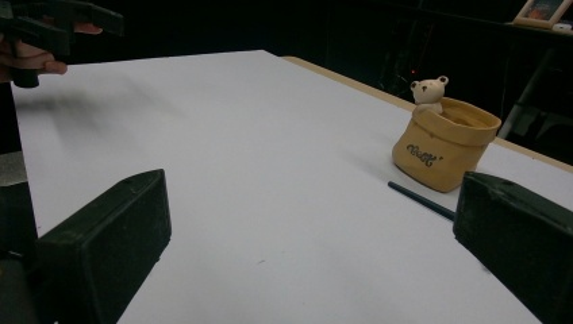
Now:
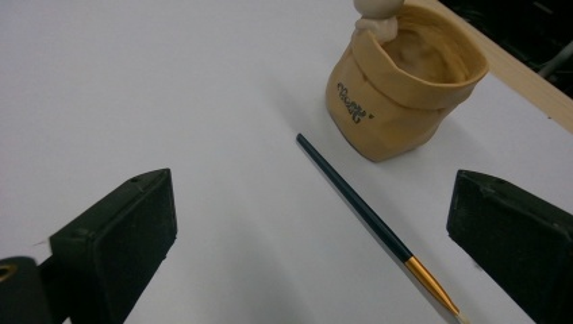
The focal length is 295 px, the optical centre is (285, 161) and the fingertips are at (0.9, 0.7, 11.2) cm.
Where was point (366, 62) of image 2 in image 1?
[432, 125]
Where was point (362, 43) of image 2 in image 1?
[426, 116]
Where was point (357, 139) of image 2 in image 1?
[430, 178]
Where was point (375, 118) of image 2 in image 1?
[443, 158]
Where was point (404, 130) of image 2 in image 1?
[464, 163]
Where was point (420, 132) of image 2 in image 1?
[472, 165]
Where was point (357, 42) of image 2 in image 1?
[421, 116]
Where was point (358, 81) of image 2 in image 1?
[426, 139]
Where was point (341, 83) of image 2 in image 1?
[411, 144]
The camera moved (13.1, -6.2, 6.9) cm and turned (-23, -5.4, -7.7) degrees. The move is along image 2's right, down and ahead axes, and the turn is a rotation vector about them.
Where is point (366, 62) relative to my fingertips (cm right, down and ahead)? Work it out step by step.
In image 1: (432, 125)
Lens distortion: small
Without the rotation = (432, 125) rotated by (23, 5.4, 7.7) degrees = (505, 13)
Disparity in x = 505 - 366 = 139 px
Pixels from centre = 505 - 285 = 220 px
Depth = (focal length * move right - pixels from centre * move ahead) / disparity = (295 * 13.1 - 220 * 6.9) / 139 = (3864.5 - 1518) / 139 = 2346.5 / 139 = 16.9 cm
Right of the camera = (x - centre x) * depth / focal length = (366 - 285) * 16.9 / 295 = 4.6 cm
Down from the camera = (y - centre y) * depth / focal length = (62 - 161) * 16.9 / 295 = -5.7 cm
Offset = (right, down, depth) - fingertips = (4.6, -5.7, 16.9) - (0.9, 0.7, 11.2) = (3.7, -6.4, 5.7) cm
Is that point where the fingertips would close? no
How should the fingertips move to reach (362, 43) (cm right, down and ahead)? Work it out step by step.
In image 1: (426, 116)
Lens distortion: small
Without the rotation = (426, 116) rotated by (23, 5.4, 7.7) degrees = (502, 0)
Disparity in x = 502 - 362 = 140 px
Pixels from centre = 502 - 285 = 217 px
Depth = (focal length * move right - pixels from centre * move ahead) / disparity = (295 * 13.1 - 217 * 6.9) / 140 = (3864.5 - 1497.3) / 140 = 2367.2 / 140 = 16.9 cm
Right of the camera = (x - centre x) * depth / focal length = (362 - 285) * 16.9 / 295 = 4.4 cm
Down from the camera = (y - centre y) * depth / focal length = (43 - 161) * 16.9 / 295 = -6.8 cm
Offset = (right, down, depth) - fingertips = (4.4, -6.8, 16.9) - (0.9, 0.7, 11.2) = (3.5, -7.5, 5.7) cm
Is that point where the fingertips would close? no
